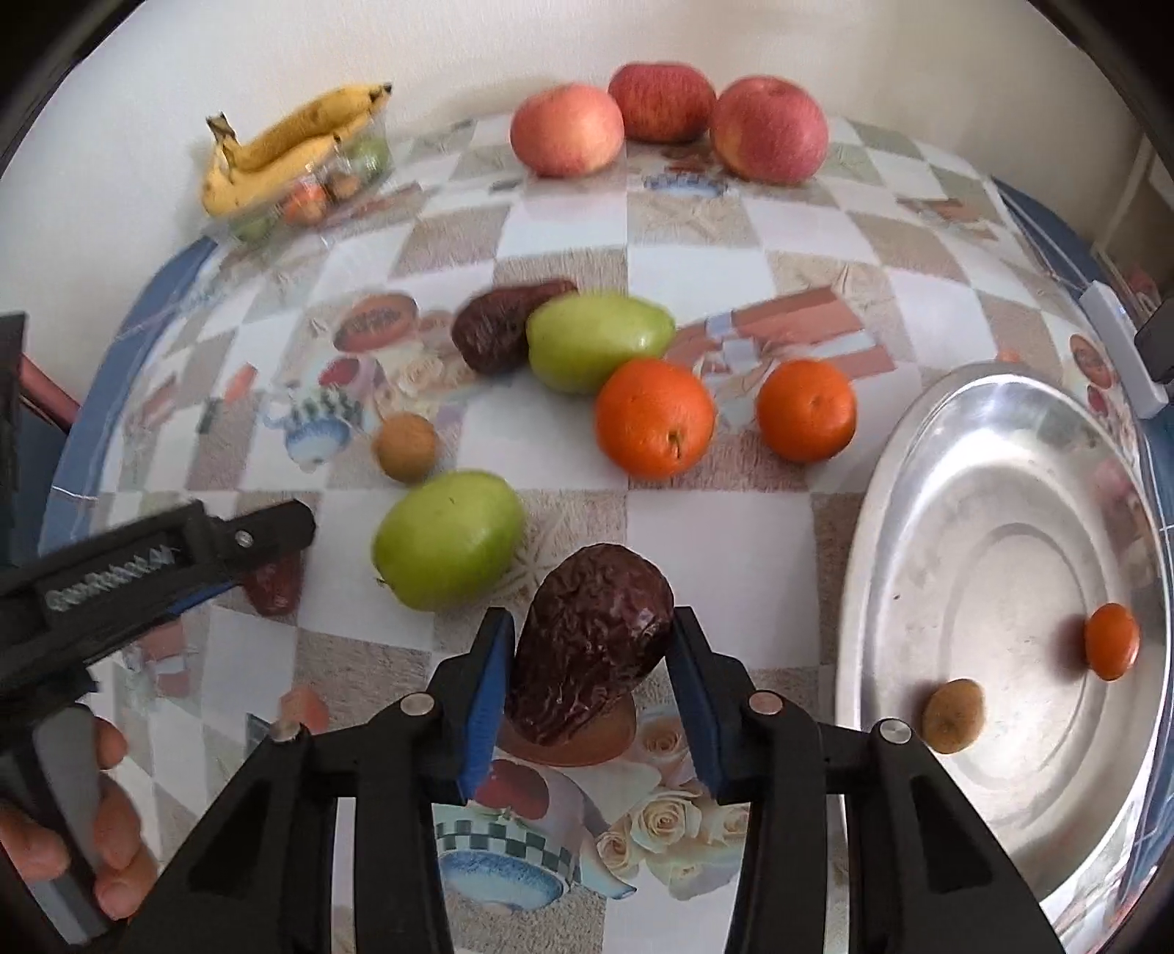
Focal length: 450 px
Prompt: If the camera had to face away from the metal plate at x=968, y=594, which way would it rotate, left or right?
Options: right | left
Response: left

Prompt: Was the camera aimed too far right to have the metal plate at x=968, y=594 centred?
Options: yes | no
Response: no

